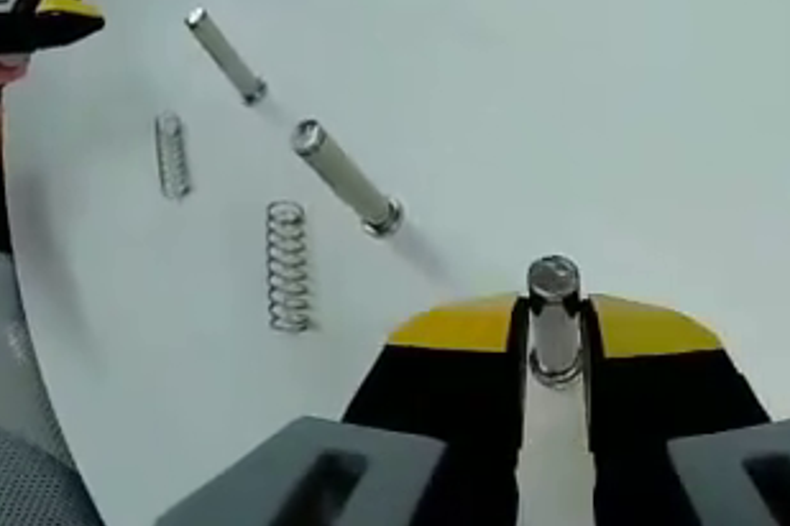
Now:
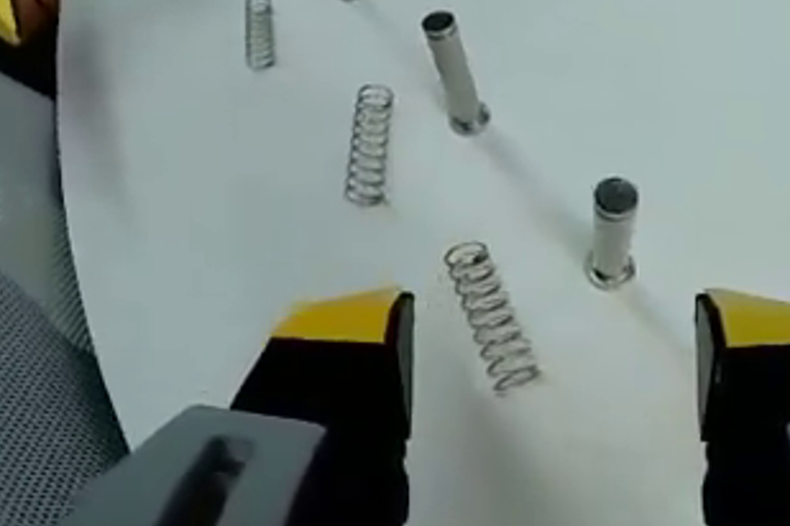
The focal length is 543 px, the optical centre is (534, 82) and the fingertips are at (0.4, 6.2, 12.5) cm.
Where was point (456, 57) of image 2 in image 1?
[340, 163]
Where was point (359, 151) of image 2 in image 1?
[277, 276]
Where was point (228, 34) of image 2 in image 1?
[146, 164]
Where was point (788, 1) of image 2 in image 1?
[713, 0]
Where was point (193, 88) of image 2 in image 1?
[123, 227]
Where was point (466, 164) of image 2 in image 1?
[388, 268]
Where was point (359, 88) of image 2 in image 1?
[267, 206]
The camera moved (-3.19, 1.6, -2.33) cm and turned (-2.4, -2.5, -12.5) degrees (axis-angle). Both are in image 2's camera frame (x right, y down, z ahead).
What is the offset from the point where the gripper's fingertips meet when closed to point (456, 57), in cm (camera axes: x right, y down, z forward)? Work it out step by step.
Same point in image 1: (340, 163)
Lens distortion: too large to triangulate
Depth by eye ≈ 19.6 cm
Right of the camera = (x - centre x) · depth / focal length = (456 - 534) · 19.6 / 543 = -2.8 cm
Down from the camera = (y - centre y) · depth / focal length = (57 - 82) · 19.6 / 543 = -0.9 cm
Offset = (right, down, depth) - fingertips = (-2.8, -0.9, 19.6) - (0.4, 6.2, 12.5) = (-3.2, -7.1, 7.1) cm
Between the fingers? no
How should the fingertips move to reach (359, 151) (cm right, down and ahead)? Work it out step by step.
Same point in image 1: (277, 276)
Lens distortion: too large to triangulate
Depth by eye ≈ 21.7 cm
Right of the camera ≈ -7.3 cm
Down from the camera ≈ 2.9 cm
Offset = (right, down, depth) - fingertips = (-7.3, 2.9, 21.7) - (0.4, 6.2, 12.5) = (-7.7, -3.3, 9.2) cm
Between the fingers? no
